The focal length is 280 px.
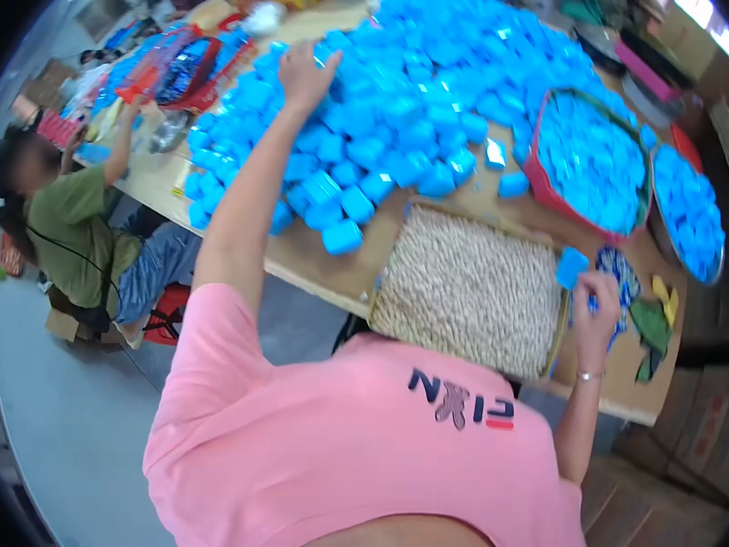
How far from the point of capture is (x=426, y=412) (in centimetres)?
22.7

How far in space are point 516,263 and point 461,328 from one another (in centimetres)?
14.9

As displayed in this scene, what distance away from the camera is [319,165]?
1.560 feet

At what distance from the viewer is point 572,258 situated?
34.1cm

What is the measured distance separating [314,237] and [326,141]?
0.172 m

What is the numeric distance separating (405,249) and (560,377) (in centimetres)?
38.0

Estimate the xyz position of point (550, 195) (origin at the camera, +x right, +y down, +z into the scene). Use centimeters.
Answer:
(30.8, -13.3, 38.1)

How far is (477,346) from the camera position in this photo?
38.6 cm

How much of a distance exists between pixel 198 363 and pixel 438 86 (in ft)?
2.108

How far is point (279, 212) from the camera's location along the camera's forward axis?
461 millimetres

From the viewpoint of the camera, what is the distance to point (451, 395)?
0.254 m

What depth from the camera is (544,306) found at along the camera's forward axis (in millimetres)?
392

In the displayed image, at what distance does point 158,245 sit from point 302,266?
0.704 meters

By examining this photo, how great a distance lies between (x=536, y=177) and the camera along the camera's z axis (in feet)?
1.322

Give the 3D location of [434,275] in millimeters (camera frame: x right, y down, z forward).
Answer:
(105, 2, 413)

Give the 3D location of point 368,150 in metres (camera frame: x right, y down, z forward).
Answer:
(0.004, -0.206, 0.439)

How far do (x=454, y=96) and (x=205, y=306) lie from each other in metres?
0.579

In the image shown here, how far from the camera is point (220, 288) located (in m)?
0.245
